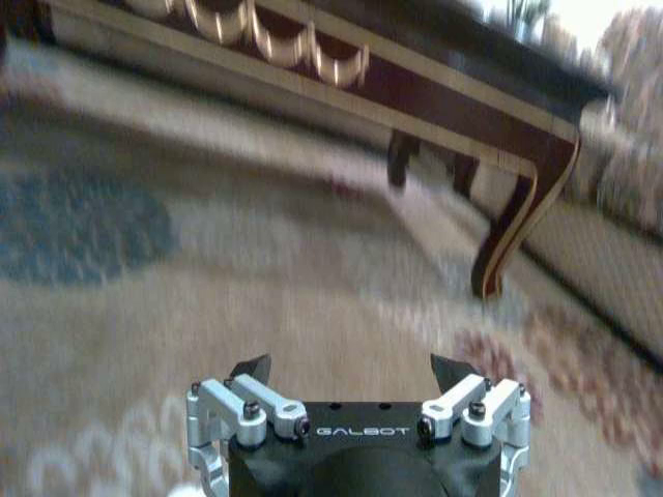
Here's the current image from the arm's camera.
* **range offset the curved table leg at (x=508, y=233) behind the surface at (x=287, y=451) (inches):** 30.8
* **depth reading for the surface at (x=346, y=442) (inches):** 4.6
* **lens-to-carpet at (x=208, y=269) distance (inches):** 26.7
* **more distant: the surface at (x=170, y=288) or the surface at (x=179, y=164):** surface at (x=179, y=164)
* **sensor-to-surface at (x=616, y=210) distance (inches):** 42.4
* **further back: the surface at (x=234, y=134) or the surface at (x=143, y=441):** surface at (x=234, y=134)
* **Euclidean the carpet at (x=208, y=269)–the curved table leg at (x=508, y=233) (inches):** 29.9
